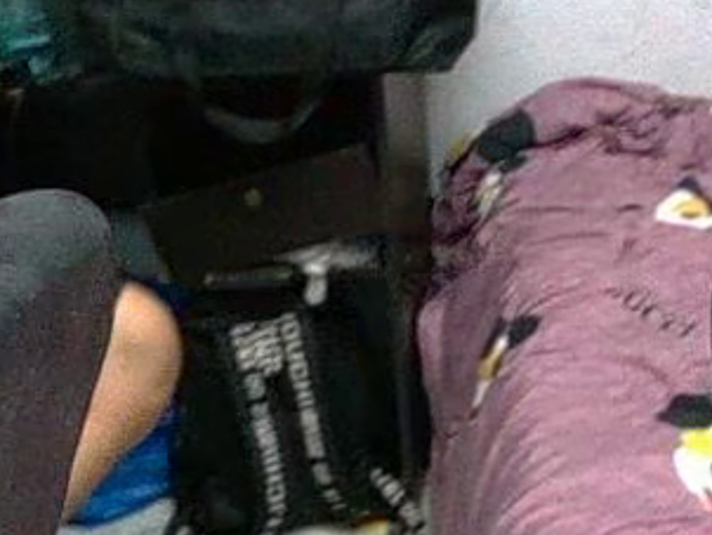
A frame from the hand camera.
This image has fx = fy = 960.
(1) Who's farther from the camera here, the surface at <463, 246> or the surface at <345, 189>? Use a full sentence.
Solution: Between the surface at <463, 246> and the surface at <345, 189>, the greater distance from the camera belongs to the surface at <463, 246>.
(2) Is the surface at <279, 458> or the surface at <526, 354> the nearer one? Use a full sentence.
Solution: Looking at the surface at <279, 458> and the surface at <526, 354>, the camera sits closer to the surface at <526, 354>.
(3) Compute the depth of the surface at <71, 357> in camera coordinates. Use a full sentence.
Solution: In this image, the depth of the surface at <71, 357> is roughly 3.5 in.
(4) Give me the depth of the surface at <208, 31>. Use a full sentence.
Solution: Along the camera's viewing axis, the surface at <208, 31> is 39.7 in out.
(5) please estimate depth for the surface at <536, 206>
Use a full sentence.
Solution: From the lens, the surface at <536, 206> is about 47.1 in away.
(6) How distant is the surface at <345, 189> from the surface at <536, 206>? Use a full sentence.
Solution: In the real scene, the surface at <536, 206> and the surface at <345, 189> are separated by 9.9 in, point to point.
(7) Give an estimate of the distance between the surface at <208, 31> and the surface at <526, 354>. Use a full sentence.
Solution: A string stretched from the surface at <208, 31> to the surface at <526, 354> would measure 18.6 in.
